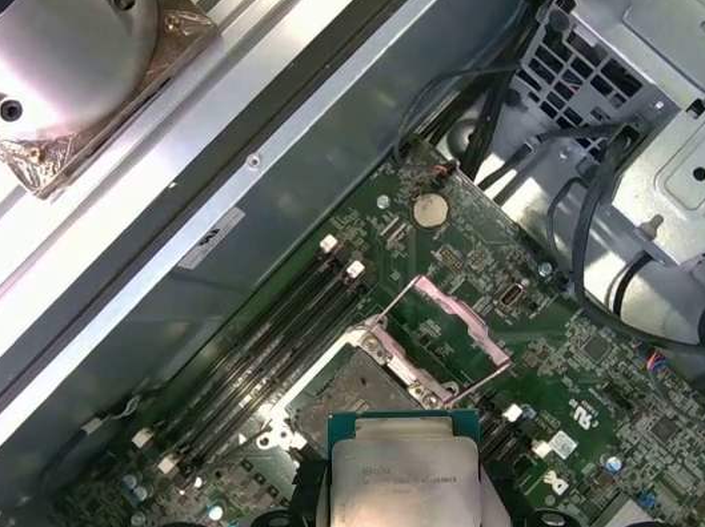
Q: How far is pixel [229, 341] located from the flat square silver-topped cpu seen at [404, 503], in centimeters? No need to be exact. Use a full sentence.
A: The real-world distance between pixel [229, 341] and the flat square silver-topped cpu seen at [404, 503] is approximately 18 cm.
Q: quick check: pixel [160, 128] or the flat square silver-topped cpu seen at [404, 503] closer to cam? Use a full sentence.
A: Depth-wise, of pixel [160, 128] and the flat square silver-topped cpu seen at [404, 503], the nearer is the flat square silver-topped cpu seen at [404, 503].
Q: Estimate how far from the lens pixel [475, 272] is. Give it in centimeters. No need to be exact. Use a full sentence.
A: From where the picture was taken, pixel [475, 272] is about 30 cm away.
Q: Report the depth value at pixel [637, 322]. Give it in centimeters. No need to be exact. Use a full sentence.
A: Along the camera's viewing axis, pixel [637, 322] is 30 cm out.
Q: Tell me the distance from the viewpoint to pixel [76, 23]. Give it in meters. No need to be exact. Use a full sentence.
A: Seen from the camera, pixel [76, 23] lies at a depth of 0.28 m.
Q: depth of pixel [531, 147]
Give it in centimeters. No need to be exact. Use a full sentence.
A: The range from the camera to pixel [531, 147] is 32 cm.
